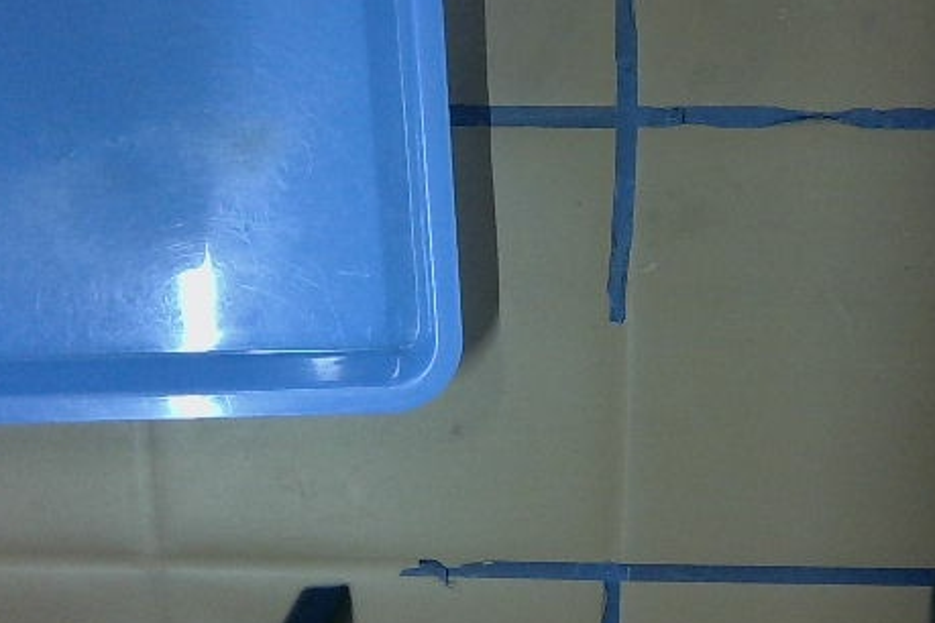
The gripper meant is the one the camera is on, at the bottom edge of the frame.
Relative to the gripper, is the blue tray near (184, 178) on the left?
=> yes
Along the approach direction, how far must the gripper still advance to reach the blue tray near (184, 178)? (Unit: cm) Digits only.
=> 31.0
